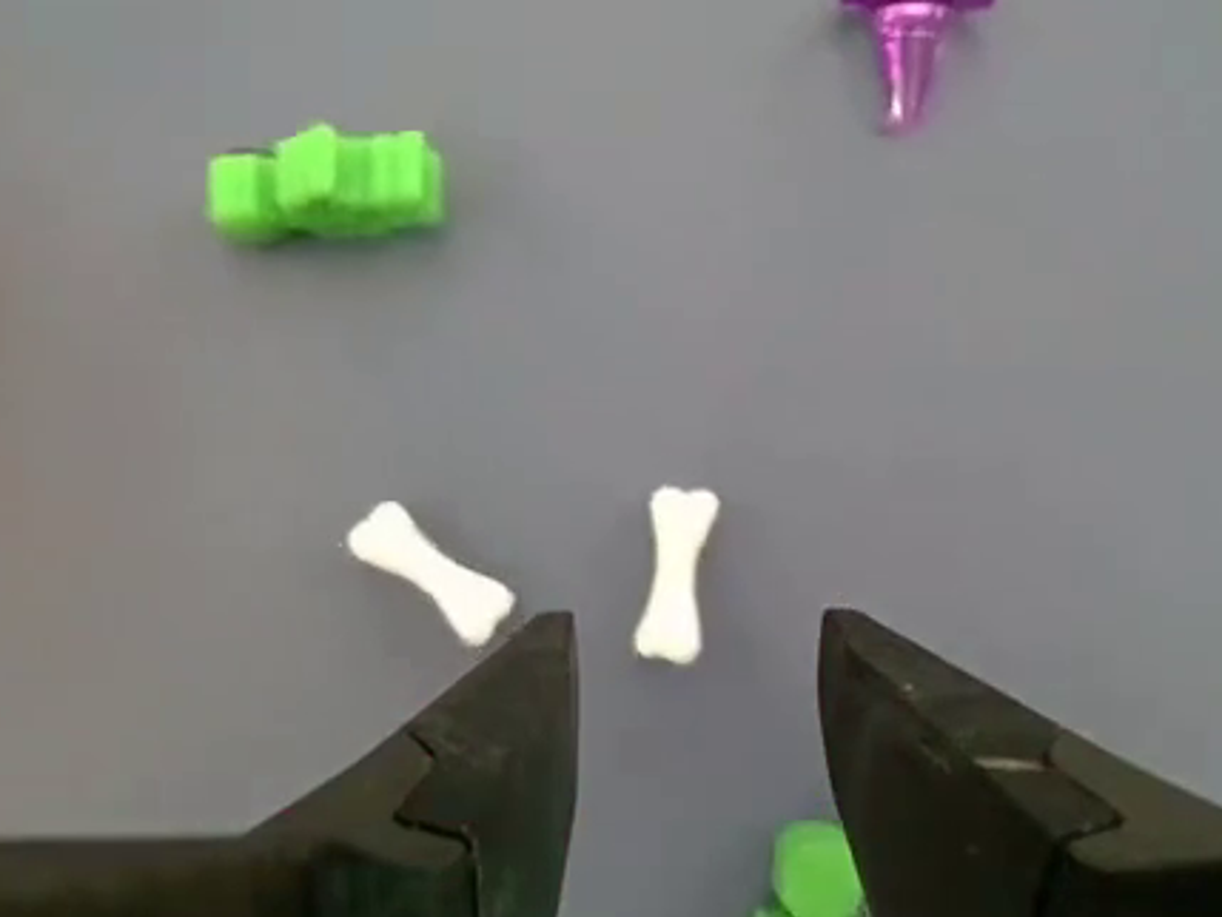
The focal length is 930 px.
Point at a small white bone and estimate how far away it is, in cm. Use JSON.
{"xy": [391, 542], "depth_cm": 13.4}
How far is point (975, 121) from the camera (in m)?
0.144
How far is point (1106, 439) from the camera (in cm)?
13.8
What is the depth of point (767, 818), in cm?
13.2
